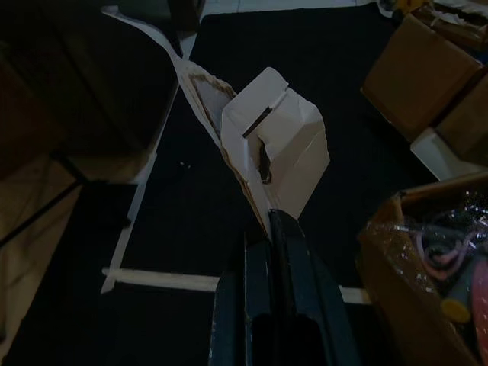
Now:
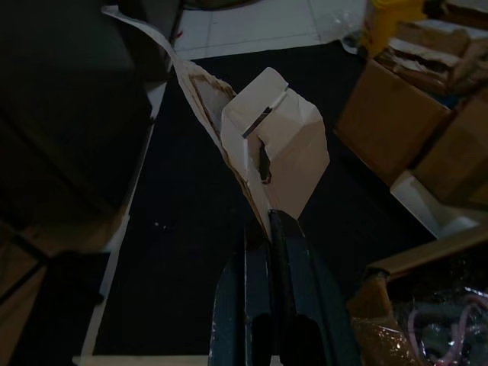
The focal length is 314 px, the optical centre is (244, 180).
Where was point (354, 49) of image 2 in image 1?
[390, 13]
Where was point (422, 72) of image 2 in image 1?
[460, 25]
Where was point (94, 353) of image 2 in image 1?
[121, 266]
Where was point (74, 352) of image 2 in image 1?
[103, 264]
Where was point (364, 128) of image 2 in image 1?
[392, 85]
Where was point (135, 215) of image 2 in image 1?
[162, 154]
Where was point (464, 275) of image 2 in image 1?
[474, 204]
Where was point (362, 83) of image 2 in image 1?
[396, 39]
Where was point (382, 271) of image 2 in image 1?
[399, 191]
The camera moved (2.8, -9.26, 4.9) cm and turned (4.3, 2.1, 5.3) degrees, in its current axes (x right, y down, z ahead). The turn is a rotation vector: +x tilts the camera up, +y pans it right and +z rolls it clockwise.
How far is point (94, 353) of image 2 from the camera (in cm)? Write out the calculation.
Match in image 1: (121, 266)
Lens distortion: small
Without the rotation = (121, 266) rotated by (-4.3, -2.1, -5.3) degrees = (114, 306)
Disparity in y = 306 − 353 = -47 px
Pixels from centre = 306 − 180 = 126 px
Depth = (focal length × move down − pixels from centre × move ahead) ÷ disparity = (314 × (-9.26) − 126 × 4.9) ÷ (-47) = (-2907.64 − 617.4) ÷ (-47) = -3525.04 ÷ (-47) = 75.0 cm
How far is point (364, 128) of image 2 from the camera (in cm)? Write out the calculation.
Match in image 1: (392, 85)
Lens distortion: small
Without the rotation = (392, 85) rotated by (-4.3, -2.1, -5.3) degrees = (367, 99)
Disparity in y = 99 − 128 = -29 px
Pixels from centre = 99 − 180 = -81 px
Depth = (focal length × move down − pixels from centre × move ahead) ÷ disparity = (314 × (-9.26) − (-81) × 4.9) ÷ (-29) = (-2907.64 − (-396.9)) ÷ (-29) = -2510.74 ÷ (-29) = 86.6 cm
